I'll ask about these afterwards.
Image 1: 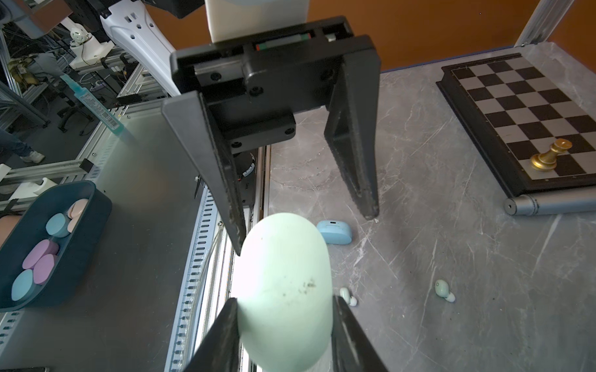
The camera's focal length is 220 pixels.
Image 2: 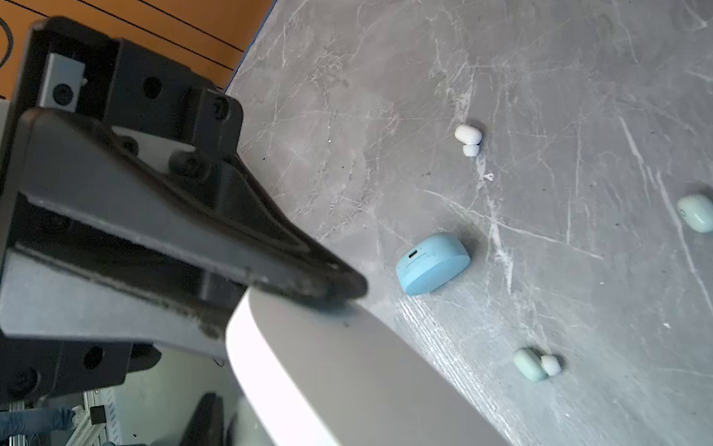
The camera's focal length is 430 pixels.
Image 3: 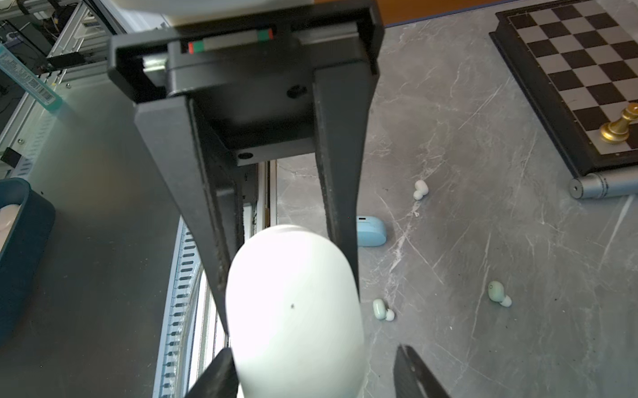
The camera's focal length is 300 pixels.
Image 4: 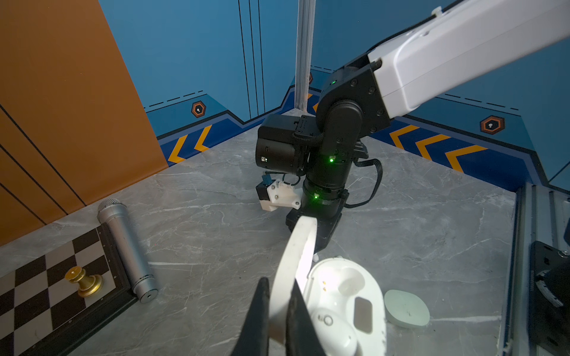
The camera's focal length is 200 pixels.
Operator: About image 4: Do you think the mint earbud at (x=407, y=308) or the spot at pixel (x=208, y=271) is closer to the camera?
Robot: The mint earbud at (x=407, y=308).
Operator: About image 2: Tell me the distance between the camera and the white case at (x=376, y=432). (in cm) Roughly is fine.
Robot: 7 cm.
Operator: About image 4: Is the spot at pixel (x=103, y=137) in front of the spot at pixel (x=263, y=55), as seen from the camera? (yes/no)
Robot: Yes.
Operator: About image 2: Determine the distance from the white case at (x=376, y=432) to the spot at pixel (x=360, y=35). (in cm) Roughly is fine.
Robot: 48 cm.
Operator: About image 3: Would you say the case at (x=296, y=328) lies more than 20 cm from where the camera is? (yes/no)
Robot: No.
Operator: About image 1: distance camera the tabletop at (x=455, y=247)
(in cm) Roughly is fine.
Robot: 35 cm.
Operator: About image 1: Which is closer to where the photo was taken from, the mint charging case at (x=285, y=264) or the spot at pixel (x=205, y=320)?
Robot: The mint charging case at (x=285, y=264).
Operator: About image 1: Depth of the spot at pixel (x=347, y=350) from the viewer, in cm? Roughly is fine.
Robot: 7 cm.
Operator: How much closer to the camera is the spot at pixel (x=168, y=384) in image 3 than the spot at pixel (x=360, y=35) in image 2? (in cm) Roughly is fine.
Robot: 12 cm.
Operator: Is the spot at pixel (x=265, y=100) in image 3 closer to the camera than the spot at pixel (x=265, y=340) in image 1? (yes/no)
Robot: No.
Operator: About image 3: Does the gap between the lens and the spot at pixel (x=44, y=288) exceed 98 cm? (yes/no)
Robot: No.
